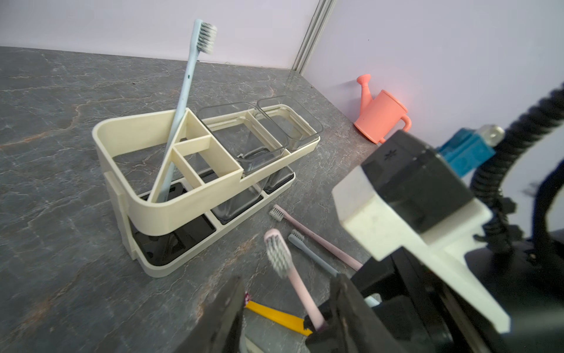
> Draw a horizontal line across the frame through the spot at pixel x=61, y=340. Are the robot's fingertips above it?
yes
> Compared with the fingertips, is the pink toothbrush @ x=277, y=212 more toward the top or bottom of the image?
top
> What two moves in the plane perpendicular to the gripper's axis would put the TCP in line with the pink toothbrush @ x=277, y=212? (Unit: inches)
0.4 inches to the left, 3.5 inches down
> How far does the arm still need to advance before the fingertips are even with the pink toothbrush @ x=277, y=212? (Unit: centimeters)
17.0 centimeters
